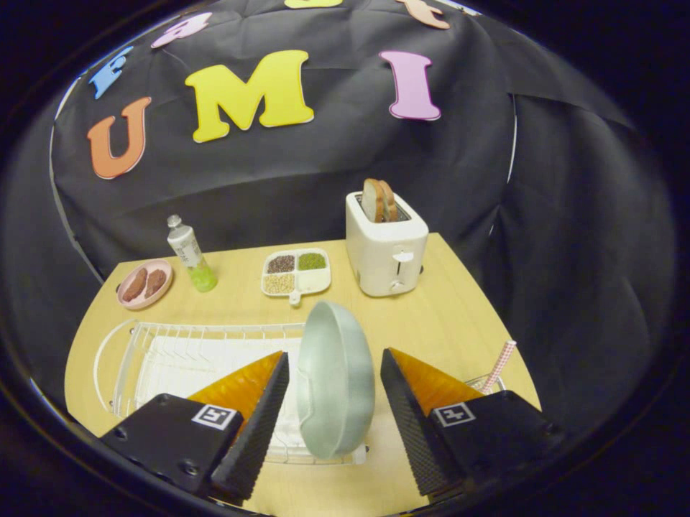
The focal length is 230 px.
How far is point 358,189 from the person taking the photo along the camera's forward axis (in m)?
0.646

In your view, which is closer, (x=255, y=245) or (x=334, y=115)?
(x=334, y=115)

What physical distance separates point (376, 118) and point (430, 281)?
50.9 centimetres

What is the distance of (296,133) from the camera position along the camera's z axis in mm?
514

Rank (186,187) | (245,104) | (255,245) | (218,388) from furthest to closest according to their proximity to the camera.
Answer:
(255,245)
(186,187)
(245,104)
(218,388)

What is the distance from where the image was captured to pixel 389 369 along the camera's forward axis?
12.5 centimetres

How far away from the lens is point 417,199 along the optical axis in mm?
697

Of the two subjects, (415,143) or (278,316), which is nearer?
(278,316)

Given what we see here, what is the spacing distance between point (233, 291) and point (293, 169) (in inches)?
15.61

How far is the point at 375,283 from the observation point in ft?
1.483

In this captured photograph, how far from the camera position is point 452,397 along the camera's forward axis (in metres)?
0.079

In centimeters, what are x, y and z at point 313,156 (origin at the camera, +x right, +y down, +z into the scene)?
(-8.1, -31.7, 56.4)

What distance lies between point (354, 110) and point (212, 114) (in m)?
0.382

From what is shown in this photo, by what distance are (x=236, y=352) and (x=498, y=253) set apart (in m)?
0.949

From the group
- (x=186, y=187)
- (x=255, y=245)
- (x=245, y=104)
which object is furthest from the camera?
(x=255, y=245)

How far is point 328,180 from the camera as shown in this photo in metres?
0.616

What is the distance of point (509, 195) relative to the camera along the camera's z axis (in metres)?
0.672

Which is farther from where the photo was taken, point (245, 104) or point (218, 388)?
point (245, 104)

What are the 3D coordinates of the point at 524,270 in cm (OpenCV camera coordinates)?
(64.0, 4.2, 63.8)

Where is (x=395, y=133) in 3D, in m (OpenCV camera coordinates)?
(0.145, -0.403, 0.547)

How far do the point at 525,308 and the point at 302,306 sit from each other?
0.758 meters

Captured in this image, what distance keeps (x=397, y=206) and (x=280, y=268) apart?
311mm

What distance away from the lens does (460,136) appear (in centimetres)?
56.2
